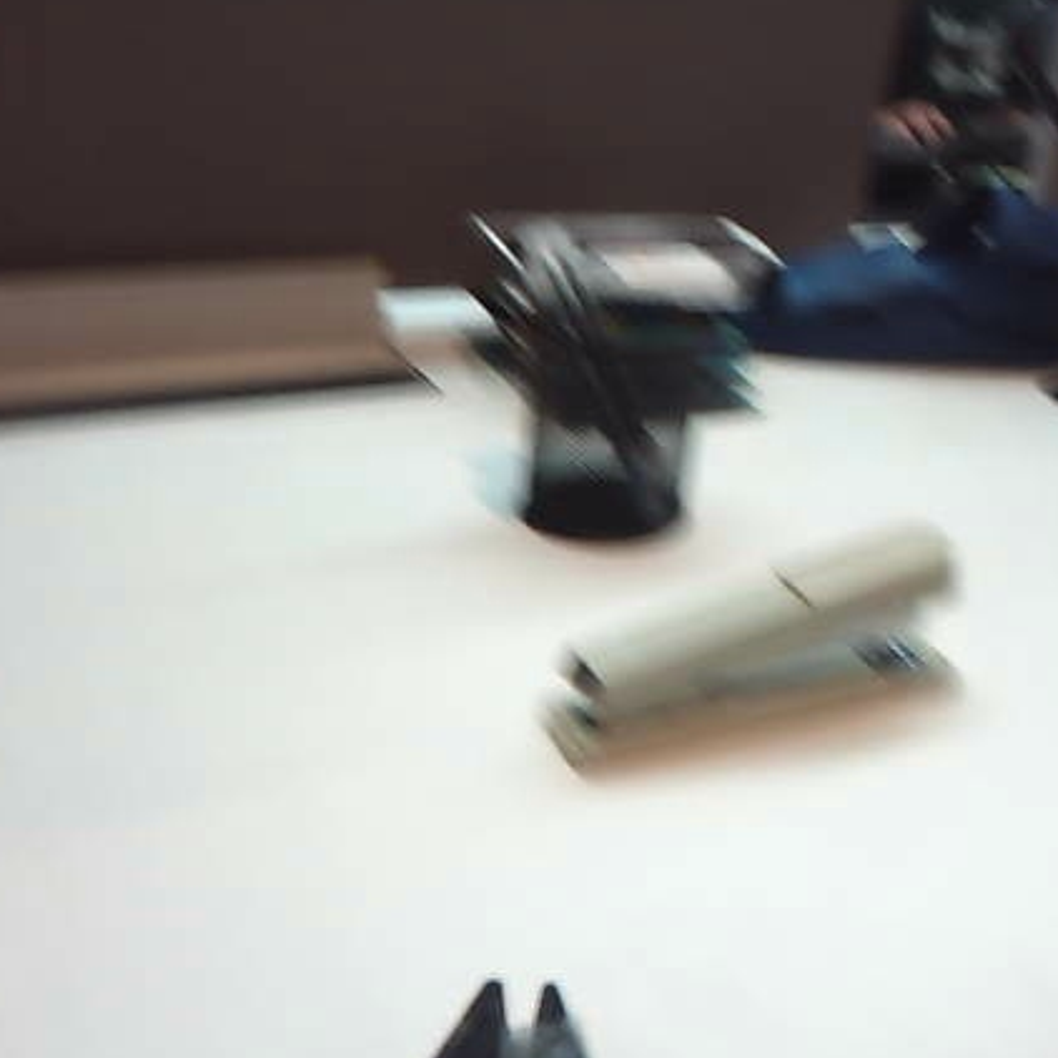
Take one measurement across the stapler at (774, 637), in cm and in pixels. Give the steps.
Actual size ≈ 12.8 cm
Edge pixels: (572, 686), (918, 604)
Size in pixels = sqrt((918 - 572)^2 + (686 - 604)^2) = 356 px
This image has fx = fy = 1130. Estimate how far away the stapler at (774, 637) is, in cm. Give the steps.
Distance from the camera = focal length * actual size / size in pixels = 1130 * 12.8 / 356 = 40.6 cm
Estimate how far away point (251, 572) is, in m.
0.474
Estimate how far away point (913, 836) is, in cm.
35.6
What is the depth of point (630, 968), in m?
0.300
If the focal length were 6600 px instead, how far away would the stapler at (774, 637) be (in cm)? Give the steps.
Distance from the camera = focal length * actual size / size in pixels = 6600 * 12.8 / 356 = 237.3 cm
